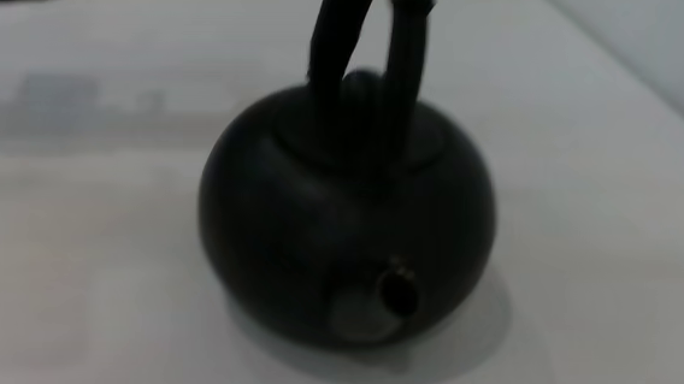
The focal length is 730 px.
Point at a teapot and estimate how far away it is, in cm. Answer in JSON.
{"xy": [343, 229], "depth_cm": 26.6}
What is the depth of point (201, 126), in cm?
45.4
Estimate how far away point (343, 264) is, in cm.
26.5
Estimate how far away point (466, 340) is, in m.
0.33
